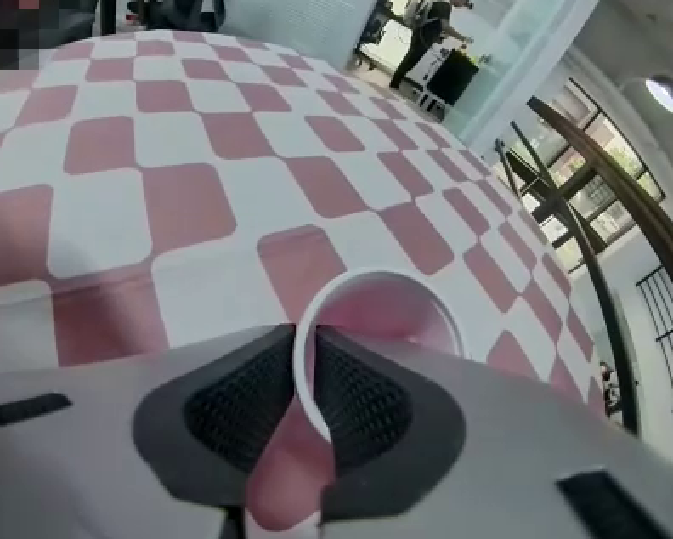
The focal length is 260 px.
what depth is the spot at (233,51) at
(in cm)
The camera is 34.5cm from the spot at (233,51).
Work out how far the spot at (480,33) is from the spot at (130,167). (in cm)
My estimate is 434.3cm.
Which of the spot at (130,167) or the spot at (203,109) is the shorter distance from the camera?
The spot at (130,167) is closer.
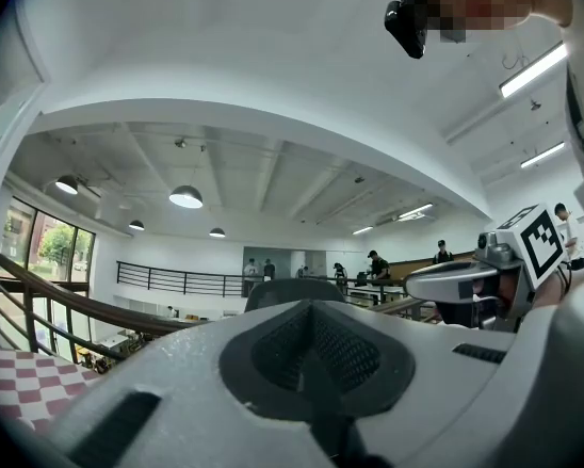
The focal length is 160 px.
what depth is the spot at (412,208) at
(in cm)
The camera is 474.0cm from the spot at (412,208).
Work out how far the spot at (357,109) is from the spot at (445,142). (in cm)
My estimate is 241.2cm.
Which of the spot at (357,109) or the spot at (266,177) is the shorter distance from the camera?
The spot at (357,109) is closer.
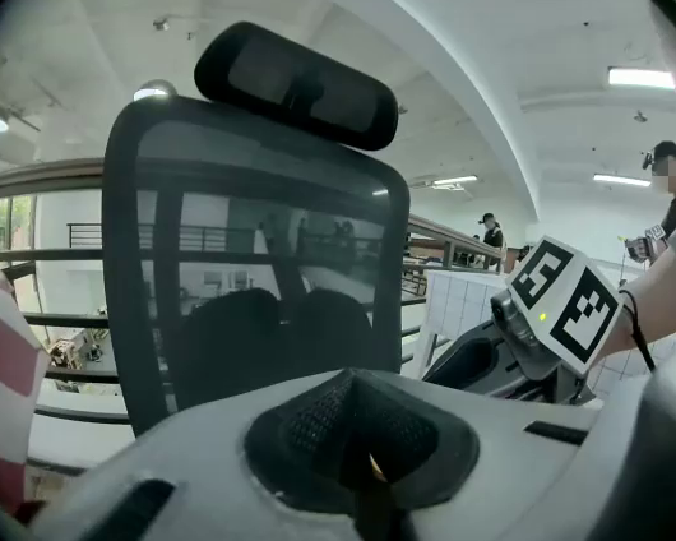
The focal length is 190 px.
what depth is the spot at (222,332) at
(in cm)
The camera is 21.6cm from the spot at (222,332).
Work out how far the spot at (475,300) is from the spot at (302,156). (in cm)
My estimate is 66.8cm.
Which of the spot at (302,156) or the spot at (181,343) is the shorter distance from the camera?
The spot at (181,343) is closer.
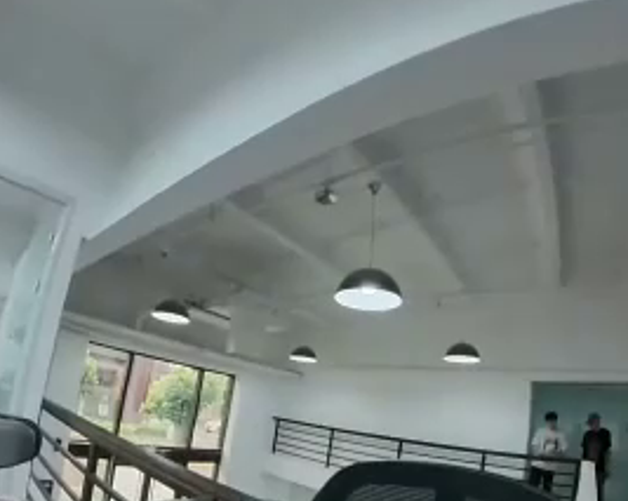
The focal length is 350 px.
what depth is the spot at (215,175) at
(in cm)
The camera is 141.7cm from the spot at (215,175).
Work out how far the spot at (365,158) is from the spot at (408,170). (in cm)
My estimate is 48.4cm.
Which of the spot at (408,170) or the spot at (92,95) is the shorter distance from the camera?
The spot at (92,95) is closer.
